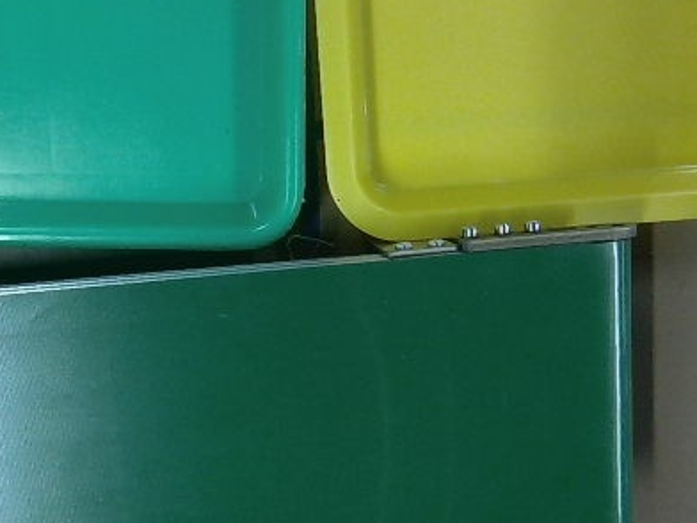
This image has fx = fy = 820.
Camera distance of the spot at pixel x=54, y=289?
35.9 cm
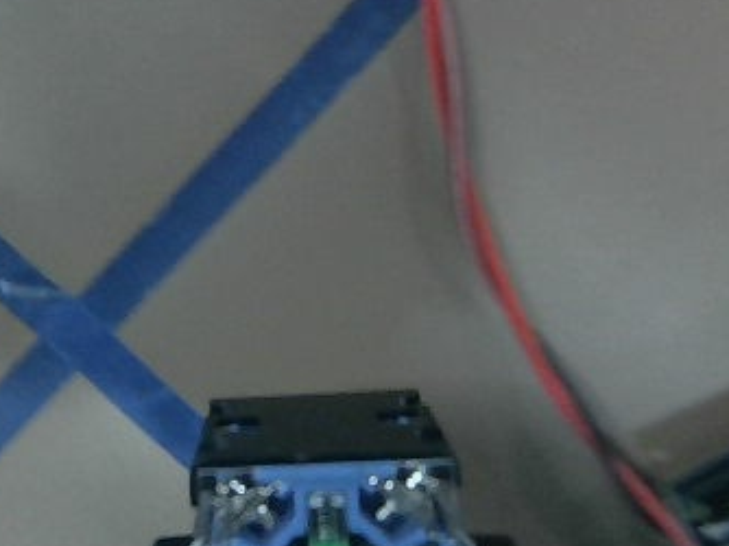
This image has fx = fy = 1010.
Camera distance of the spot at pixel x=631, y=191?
19.7 cm
